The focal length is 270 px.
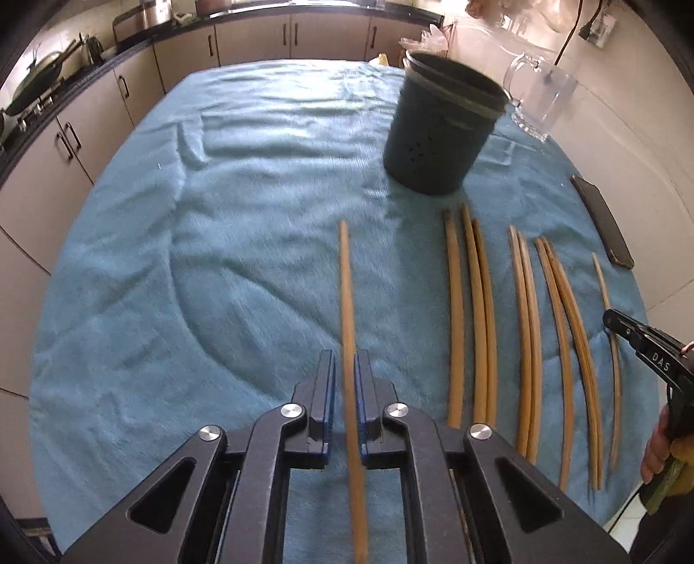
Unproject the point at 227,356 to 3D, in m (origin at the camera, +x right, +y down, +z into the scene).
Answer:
(-0.065, 0.037, 0.133)

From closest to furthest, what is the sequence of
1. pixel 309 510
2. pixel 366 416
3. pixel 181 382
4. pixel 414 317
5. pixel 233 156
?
pixel 366 416
pixel 309 510
pixel 181 382
pixel 414 317
pixel 233 156

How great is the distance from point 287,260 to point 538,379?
0.185m

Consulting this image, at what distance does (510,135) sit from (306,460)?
454 mm

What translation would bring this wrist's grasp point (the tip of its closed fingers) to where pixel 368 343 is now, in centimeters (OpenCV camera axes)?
(1.3, -0.4, 1.6)

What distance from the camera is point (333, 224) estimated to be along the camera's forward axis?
178mm

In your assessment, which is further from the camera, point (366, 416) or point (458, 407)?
point (458, 407)

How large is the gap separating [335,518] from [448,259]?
177 millimetres

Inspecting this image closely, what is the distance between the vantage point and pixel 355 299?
157mm

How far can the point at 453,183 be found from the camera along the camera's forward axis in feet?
0.643

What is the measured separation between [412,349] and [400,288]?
0.039 metres

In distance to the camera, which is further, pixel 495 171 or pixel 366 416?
pixel 495 171

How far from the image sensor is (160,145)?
20.7 centimetres

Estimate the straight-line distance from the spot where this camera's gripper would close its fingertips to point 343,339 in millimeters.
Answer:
17

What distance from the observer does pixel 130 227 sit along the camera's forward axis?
0.160 metres

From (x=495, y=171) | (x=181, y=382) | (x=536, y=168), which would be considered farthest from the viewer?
(x=536, y=168)

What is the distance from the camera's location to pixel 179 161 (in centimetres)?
19.6

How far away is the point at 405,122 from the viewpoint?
0.162m

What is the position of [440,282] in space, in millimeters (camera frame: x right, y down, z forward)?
(63, -5, 169)

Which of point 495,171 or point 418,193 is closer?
point 418,193

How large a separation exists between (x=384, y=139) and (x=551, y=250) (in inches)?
7.72

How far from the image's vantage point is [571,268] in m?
0.196

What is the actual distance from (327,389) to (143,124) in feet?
1.299

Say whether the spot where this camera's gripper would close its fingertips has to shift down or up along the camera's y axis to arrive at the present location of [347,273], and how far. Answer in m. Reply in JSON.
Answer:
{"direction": "up", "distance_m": 0.044}

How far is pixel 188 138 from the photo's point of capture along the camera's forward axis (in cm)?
21.2

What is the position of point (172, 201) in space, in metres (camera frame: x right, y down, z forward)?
(-0.139, -0.070, 0.174)

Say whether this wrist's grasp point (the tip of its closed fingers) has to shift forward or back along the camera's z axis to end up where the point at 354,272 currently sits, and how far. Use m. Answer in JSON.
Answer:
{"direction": "forward", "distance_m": 0.034}
